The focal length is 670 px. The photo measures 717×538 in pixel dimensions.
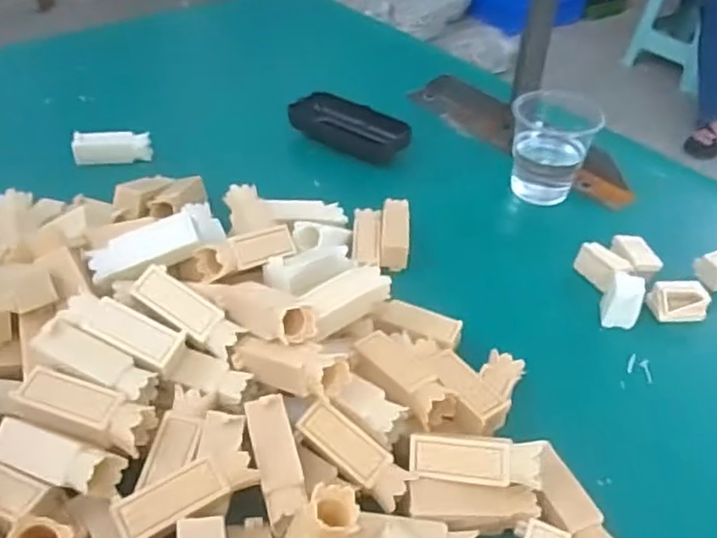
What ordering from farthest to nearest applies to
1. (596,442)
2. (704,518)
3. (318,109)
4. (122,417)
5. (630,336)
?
(318,109) → (630,336) → (596,442) → (704,518) → (122,417)

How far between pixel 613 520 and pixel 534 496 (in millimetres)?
50

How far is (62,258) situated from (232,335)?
0.10 metres

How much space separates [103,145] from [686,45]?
2346 millimetres

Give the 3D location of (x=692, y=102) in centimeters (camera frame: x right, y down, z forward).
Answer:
(115.8, -57.8, 232.4)

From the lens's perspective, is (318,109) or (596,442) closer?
(596,442)

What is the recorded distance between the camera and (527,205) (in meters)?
0.57

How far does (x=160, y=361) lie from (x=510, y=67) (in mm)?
2290

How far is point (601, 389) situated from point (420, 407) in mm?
135

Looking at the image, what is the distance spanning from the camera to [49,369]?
0.32 metres

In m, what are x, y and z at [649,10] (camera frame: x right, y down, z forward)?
(1.065, -0.945, 2.454)

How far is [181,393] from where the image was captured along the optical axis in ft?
1.10

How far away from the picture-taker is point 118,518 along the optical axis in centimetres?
27.8

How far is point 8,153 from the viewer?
1185mm

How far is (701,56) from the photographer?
2175 mm

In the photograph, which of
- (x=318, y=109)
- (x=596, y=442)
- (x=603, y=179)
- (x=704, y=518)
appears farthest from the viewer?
(x=318, y=109)

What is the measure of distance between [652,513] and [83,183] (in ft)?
4.01

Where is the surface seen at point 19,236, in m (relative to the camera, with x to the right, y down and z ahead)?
(-0.219, -0.021, 0.434)

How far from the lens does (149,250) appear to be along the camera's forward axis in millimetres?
372

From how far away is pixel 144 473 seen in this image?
31.0 cm

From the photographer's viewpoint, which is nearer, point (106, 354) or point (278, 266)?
point (106, 354)

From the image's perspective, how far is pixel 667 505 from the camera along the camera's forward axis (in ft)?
1.14
